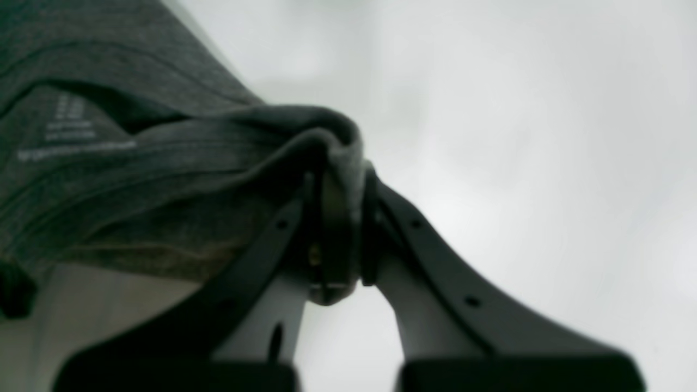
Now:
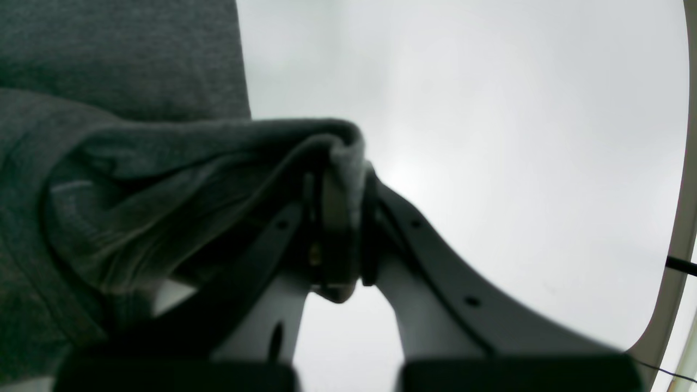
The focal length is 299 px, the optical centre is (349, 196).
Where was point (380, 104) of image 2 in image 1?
[514, 101]
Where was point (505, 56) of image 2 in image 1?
[659, 64]
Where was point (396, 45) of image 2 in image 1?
[544, 32]
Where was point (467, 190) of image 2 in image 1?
[590, 217]
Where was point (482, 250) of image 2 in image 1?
[593, 291]
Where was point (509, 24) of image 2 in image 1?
[670, 27]
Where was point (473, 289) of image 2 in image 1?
on the gripper
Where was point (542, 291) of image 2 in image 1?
[648, 349]
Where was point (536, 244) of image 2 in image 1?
[652, 292]
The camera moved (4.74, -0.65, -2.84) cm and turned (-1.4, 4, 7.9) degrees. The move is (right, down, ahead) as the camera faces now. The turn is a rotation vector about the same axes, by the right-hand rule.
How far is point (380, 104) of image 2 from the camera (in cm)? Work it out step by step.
In image 1: (514, 101)
Lens distortion: small
With the camera's turn undone = (514, 101) rotated by (1.4, -4, -7.9) degrees = (475, 76)
Shift in x = 475 - 380 = 95 px
Pixels from centre = 475 - 349 = 126 px
Depth = (focal length * move right - pixels from centre * move ahead) / shift = (299 * 4.74 - 126 * (-2.84)) / 95 = (1417.26 - (-357.84)) / 95 = 1775.1 / 95 = 18.7 cm
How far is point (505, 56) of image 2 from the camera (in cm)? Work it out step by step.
In image 1: (659, 64)
Lens distortion: too large to triangulate
Depth by eye: about 21.0 cm
